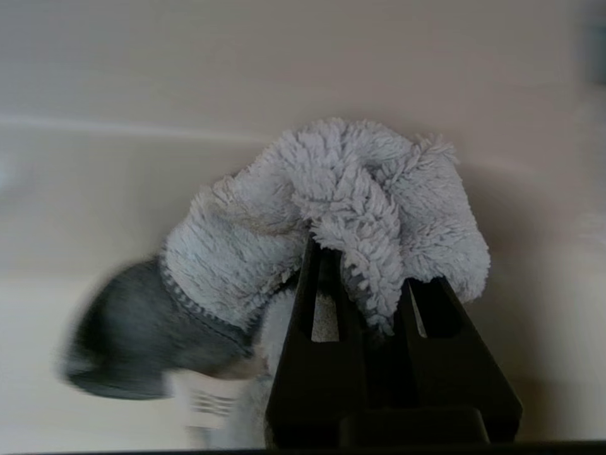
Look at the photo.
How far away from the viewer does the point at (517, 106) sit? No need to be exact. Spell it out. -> Eleven centimetres.
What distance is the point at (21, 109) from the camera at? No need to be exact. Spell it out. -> Eleven centimetres.
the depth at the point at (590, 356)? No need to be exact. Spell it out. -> Fifteen centimetres.
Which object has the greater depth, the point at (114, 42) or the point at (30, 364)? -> The point at (30, 364).
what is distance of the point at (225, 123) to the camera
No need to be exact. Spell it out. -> Eleven centimetres.
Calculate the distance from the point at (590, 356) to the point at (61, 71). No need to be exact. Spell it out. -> Twenty centimetres.
